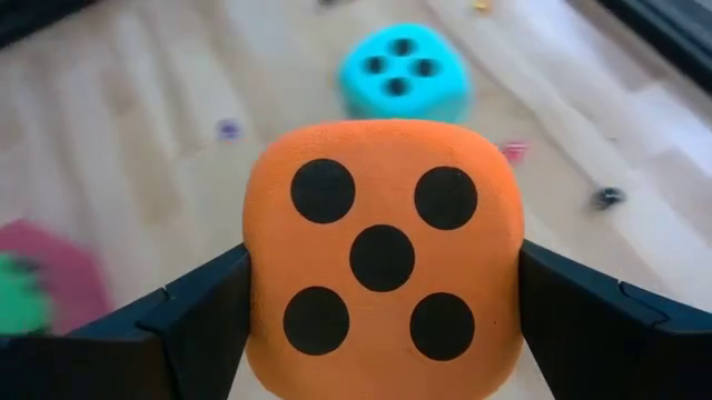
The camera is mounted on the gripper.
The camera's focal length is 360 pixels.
Aligning the claw with the orange-red die at pixel 384,218 in the end effector's frame takes 0.00 metres left and 0.02 metres up.
The depth at the orange-red die at pixel 384,218 is 0.09 metres.
